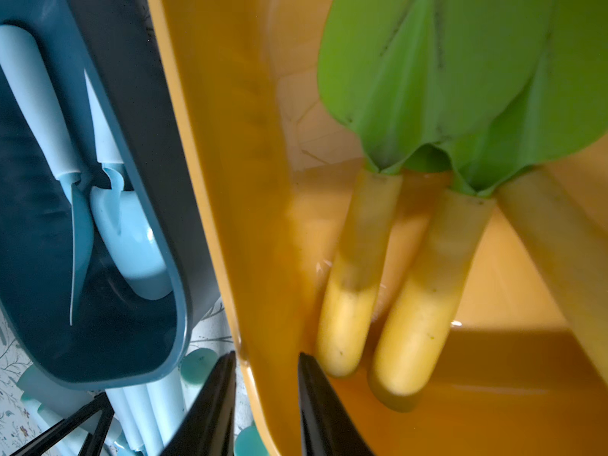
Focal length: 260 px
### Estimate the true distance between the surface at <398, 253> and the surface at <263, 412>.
9.2 centimeters

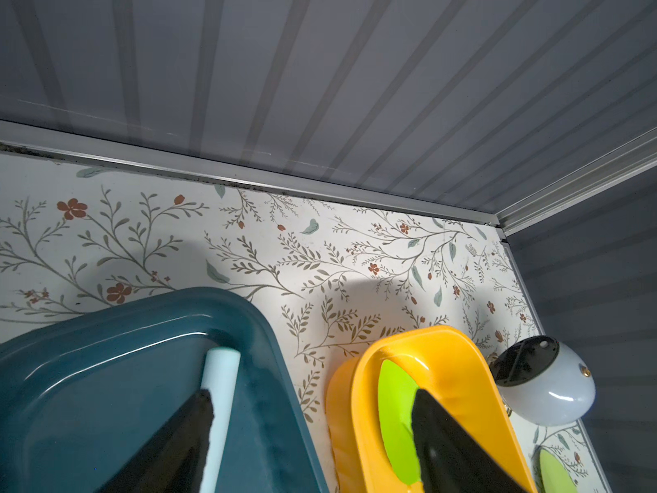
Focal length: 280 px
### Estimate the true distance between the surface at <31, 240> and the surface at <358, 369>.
25.7 centimeters

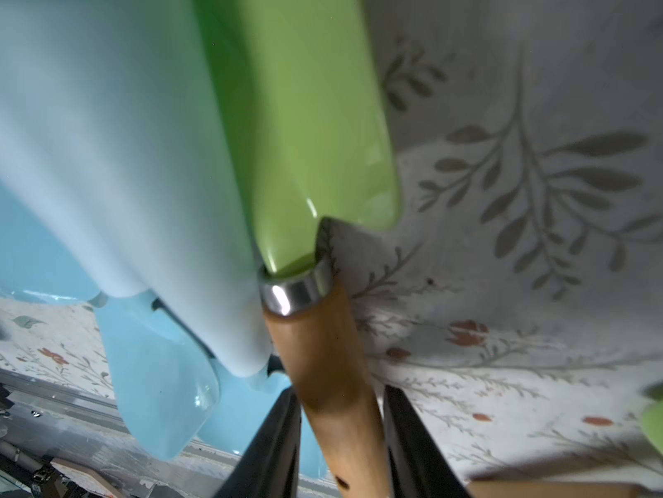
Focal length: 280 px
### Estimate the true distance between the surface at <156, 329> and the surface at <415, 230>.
10.4 centimeters

